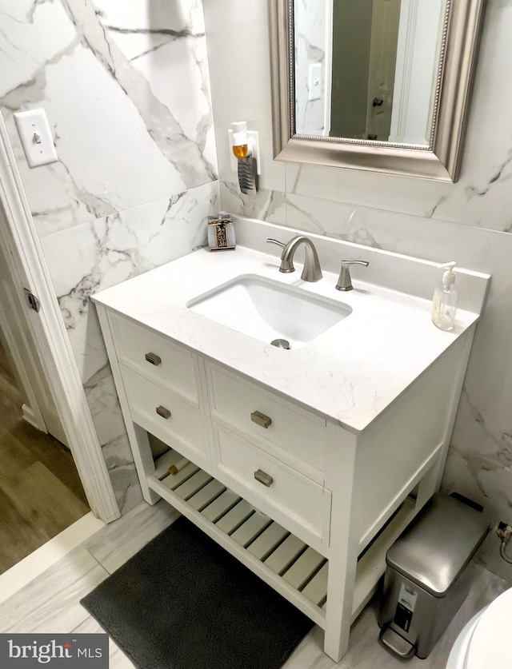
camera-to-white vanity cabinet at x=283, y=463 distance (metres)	1.5
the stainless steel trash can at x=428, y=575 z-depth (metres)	1.6
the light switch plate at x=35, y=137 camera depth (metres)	1.5
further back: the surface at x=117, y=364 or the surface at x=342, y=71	surface at x=117, y=364
